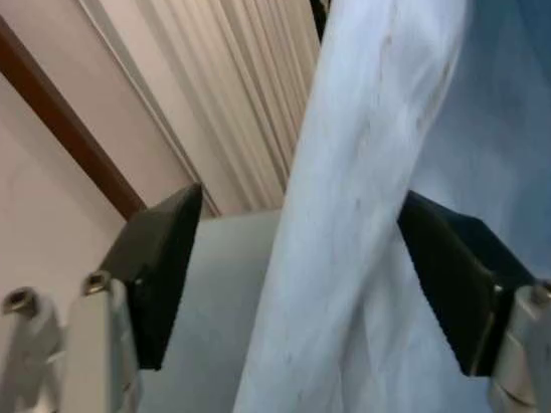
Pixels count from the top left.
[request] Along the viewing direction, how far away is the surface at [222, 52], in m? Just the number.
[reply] 0.947
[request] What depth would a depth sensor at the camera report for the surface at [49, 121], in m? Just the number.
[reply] 0.544
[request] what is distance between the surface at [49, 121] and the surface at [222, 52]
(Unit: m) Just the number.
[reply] 0.516
